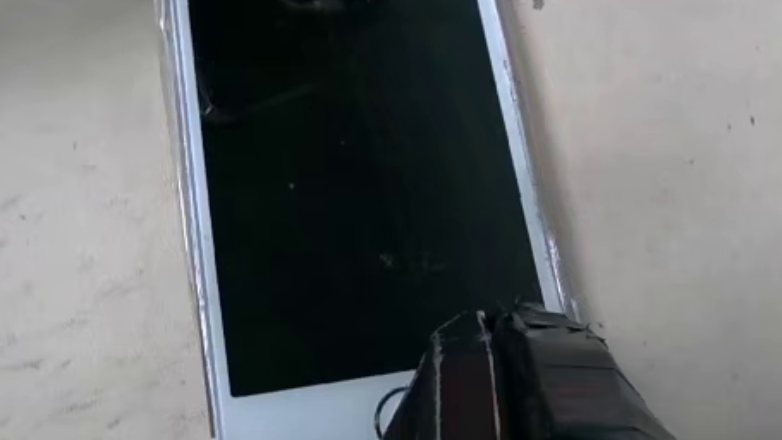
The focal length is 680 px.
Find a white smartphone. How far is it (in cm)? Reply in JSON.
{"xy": [360, 201], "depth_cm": 10.9}
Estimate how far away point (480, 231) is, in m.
0.109
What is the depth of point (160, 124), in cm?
11.2
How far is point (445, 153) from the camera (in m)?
0.112
